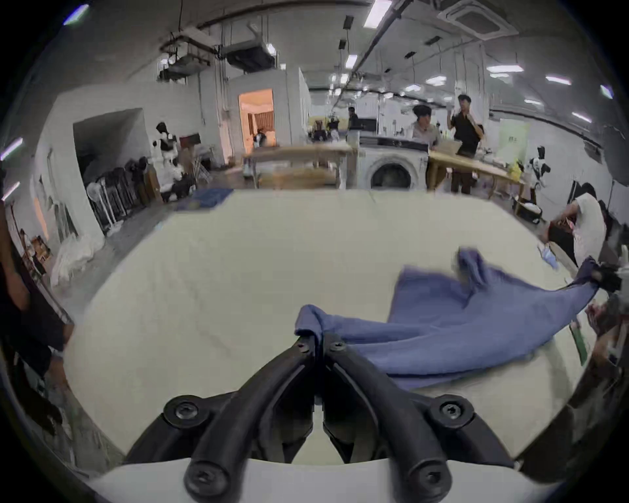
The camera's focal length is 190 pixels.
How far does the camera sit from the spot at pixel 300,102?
4.483 metres.

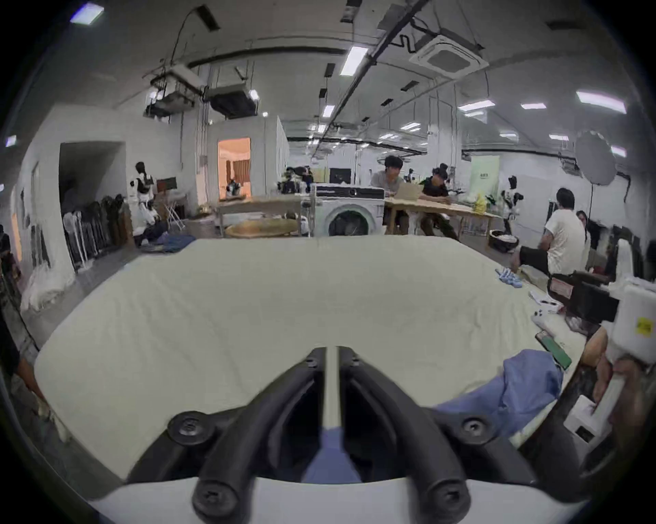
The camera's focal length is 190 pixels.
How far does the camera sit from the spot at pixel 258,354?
0.338 metres.

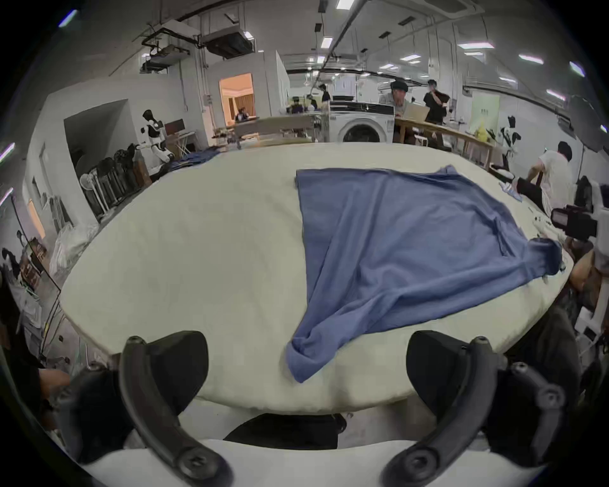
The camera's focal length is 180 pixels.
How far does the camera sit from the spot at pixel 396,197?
0.361 metres.

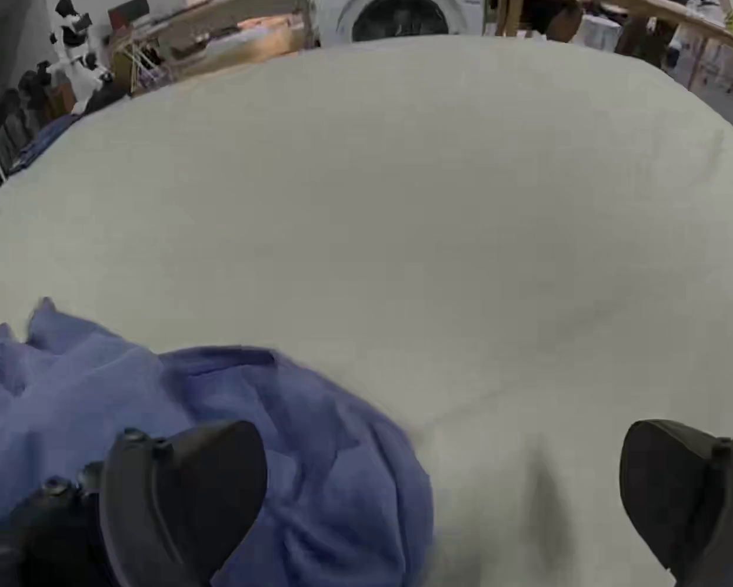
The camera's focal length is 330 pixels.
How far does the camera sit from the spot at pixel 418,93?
0.381 metres.

